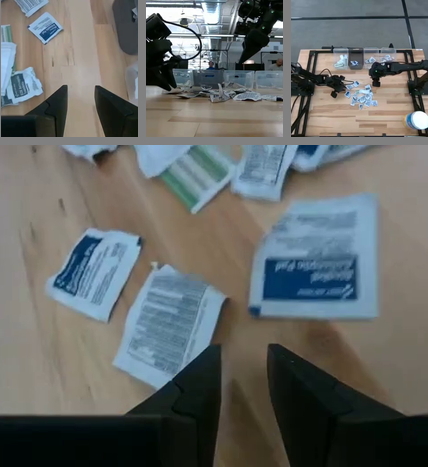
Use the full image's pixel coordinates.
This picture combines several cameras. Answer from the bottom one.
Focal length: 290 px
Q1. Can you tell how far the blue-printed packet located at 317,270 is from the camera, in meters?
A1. 0.12 m

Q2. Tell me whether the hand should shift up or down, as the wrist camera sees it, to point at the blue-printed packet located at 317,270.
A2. Up

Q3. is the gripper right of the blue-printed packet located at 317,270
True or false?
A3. False

